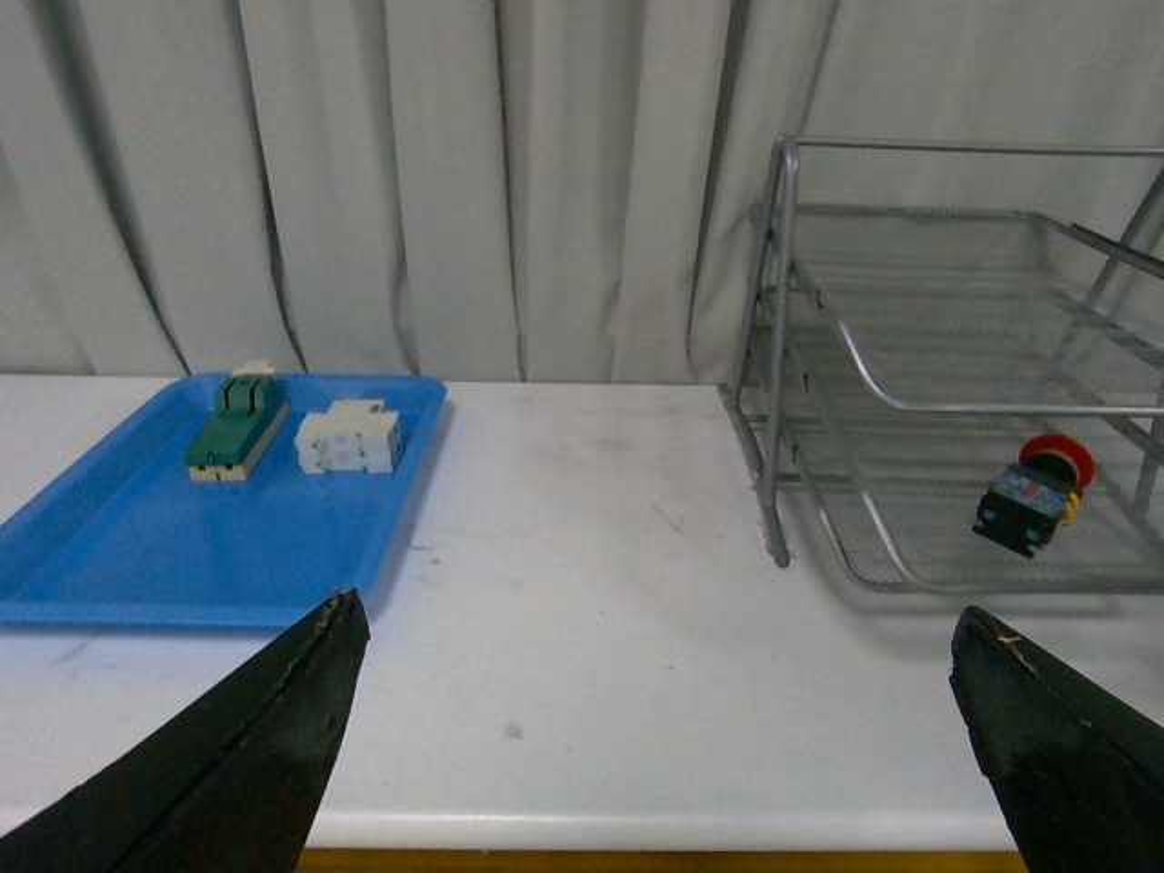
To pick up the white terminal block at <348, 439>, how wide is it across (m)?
0.083 meters.
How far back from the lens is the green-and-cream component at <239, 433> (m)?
0.603 meters.
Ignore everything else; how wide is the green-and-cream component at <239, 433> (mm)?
56 millimeters.
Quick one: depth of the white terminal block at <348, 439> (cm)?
59.3 centimeters.
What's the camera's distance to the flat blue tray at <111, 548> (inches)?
20.3 inches.
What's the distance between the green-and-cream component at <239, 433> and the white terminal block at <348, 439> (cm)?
9.6 centimeters.
